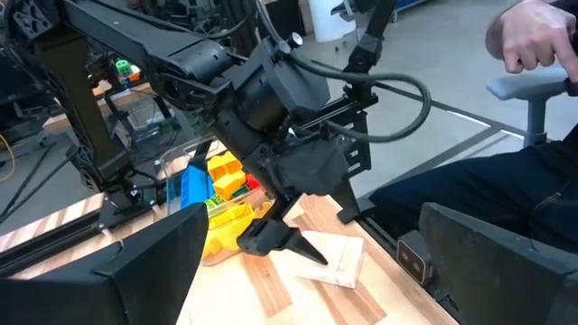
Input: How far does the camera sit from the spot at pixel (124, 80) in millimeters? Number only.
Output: 1807
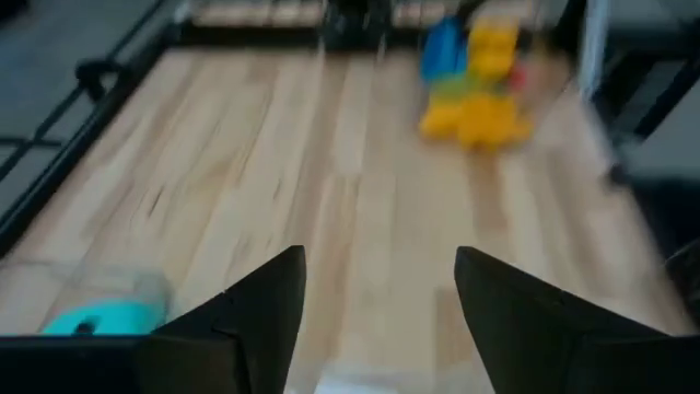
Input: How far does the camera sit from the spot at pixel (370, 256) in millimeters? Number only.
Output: 388
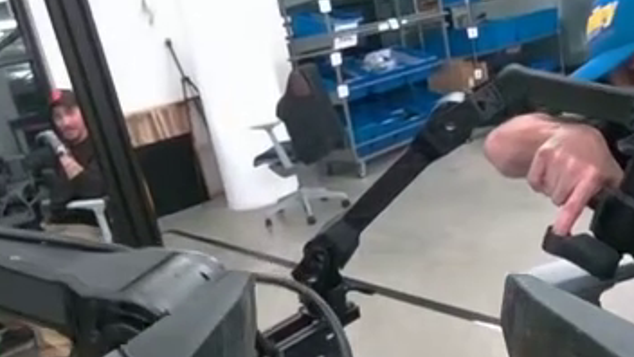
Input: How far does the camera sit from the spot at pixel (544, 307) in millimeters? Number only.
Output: 86
